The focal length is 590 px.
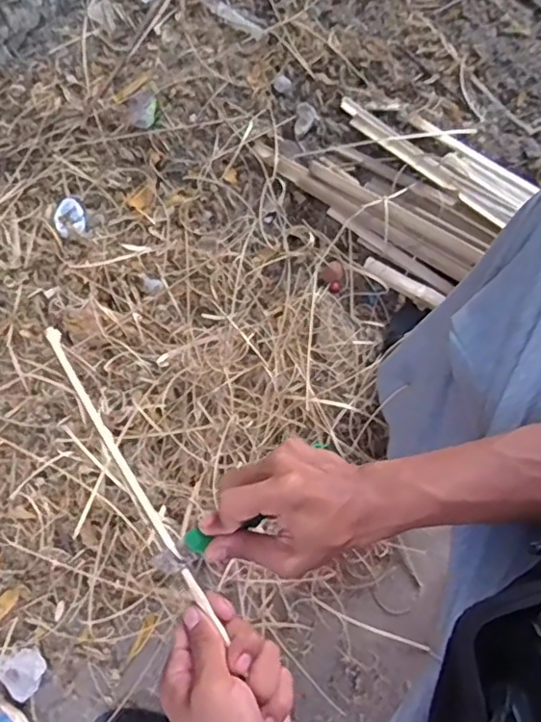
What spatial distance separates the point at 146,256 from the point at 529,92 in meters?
0.710

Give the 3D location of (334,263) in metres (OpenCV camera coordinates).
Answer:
(0.100, -0.153, 0.918)

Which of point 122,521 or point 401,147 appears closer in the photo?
point 122,521

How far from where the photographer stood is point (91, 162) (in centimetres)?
92.0

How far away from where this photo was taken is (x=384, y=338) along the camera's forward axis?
88.8 centimetres

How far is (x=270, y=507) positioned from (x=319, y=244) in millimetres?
603

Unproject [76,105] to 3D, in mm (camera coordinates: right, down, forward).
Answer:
(-301, -397, 915)

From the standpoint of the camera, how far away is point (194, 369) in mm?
842

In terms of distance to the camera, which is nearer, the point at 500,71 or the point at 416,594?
the point at 416,594

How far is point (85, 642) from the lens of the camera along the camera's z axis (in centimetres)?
78.0

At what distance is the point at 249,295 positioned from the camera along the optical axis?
0.882 meters

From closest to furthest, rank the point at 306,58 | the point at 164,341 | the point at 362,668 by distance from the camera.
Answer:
the point at 362,668, the point at 164,341, the point at 306,58

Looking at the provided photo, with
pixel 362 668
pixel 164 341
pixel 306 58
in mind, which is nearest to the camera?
pixel 362 668

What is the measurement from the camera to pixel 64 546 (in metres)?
0.797

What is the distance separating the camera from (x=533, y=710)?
1.119 feet

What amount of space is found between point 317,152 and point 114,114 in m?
0.328

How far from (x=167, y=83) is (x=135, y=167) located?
0.493ft

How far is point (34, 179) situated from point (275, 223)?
0.380 m

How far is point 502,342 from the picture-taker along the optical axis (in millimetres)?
489

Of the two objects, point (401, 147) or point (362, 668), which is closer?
point (362, 668)

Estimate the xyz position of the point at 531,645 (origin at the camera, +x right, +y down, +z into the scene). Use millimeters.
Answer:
(159, 173, 354)

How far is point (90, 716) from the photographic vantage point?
761 mm

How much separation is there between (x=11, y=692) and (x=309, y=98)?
38.85 inches
